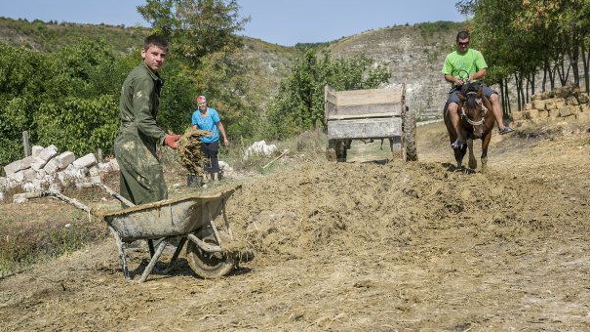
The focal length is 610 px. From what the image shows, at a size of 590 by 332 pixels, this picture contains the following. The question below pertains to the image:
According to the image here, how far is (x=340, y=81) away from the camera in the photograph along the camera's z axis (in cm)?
3544

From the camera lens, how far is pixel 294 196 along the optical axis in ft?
29.2

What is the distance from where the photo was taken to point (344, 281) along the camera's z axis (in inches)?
207

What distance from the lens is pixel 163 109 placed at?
24689 millimetres

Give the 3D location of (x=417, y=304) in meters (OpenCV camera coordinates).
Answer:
(0.89, 1.00, 4.47)

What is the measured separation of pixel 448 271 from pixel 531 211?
2503 mm

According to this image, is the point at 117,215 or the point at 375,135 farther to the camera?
the point at 375,135

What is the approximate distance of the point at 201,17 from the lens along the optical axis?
32.8 metres

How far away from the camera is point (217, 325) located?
177 inches

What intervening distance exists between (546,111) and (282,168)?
9120 mm

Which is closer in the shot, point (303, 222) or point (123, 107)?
point (123, 107)

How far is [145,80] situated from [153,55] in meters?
0.30

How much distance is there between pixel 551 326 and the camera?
12.5ft

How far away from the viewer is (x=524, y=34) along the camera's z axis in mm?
21554

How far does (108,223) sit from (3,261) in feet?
15.3

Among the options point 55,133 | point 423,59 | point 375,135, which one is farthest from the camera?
point 423,59

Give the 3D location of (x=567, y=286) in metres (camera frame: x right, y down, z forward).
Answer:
(2.04, 0.90, 4.58)

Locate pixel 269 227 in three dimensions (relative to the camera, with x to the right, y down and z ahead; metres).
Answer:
(-0.31, 0.75, 7.55)

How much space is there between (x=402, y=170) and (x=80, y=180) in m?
9.21

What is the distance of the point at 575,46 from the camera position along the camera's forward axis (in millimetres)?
21883

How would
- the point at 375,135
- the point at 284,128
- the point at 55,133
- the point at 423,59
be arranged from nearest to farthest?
1. the point at 375,135
2. the point at 55,133
3. the point at 284,128
4. the point at 423,59

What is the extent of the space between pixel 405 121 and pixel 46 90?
3807cm
